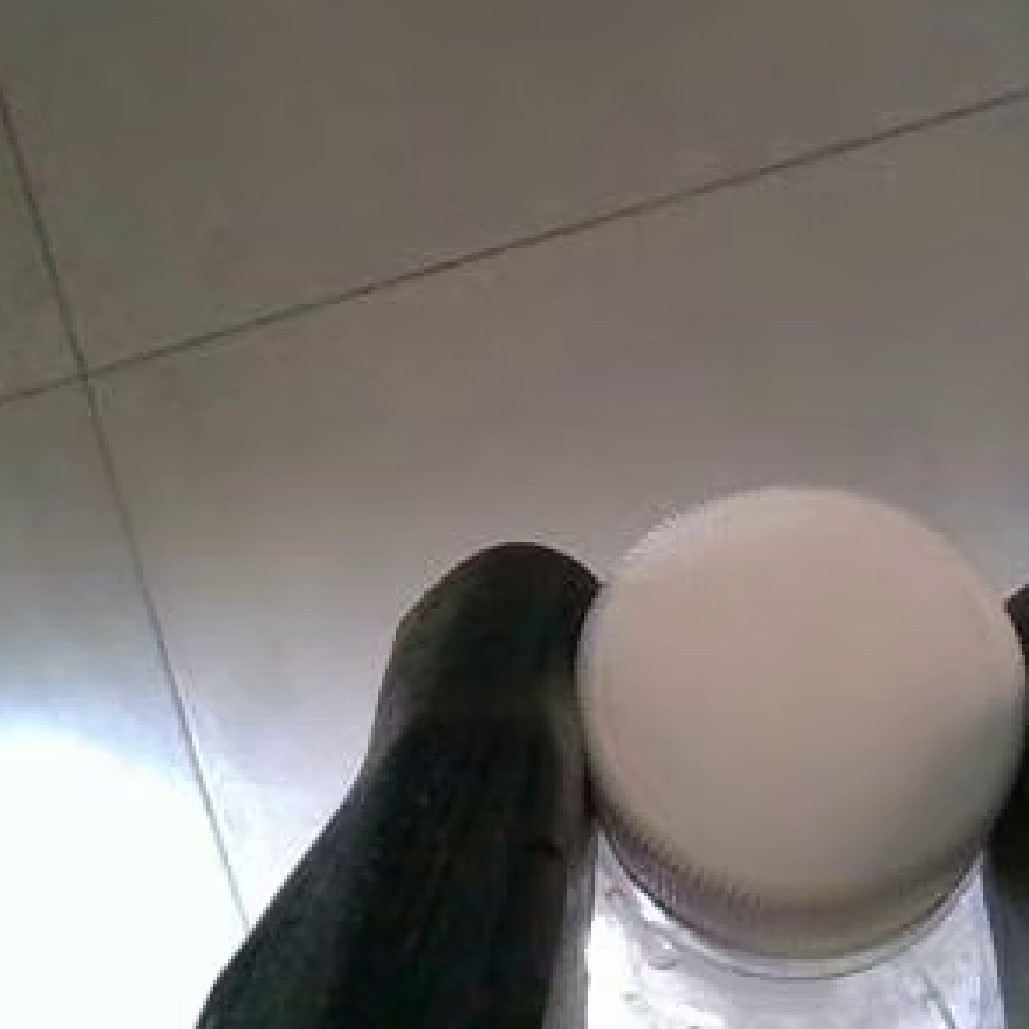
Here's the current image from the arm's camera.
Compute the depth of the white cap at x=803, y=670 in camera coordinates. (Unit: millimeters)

86

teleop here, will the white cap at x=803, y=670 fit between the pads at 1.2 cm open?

No.

